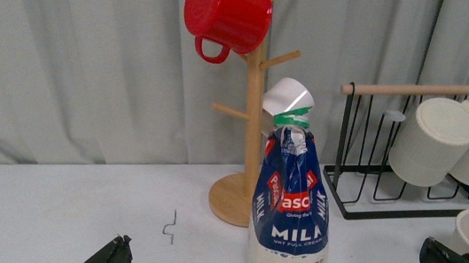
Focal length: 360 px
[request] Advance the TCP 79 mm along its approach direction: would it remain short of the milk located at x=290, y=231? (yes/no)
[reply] Yes
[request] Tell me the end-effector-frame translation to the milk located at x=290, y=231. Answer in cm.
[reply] 3.6 cm to the right, 12.4 cm down and 14.9 cm forward
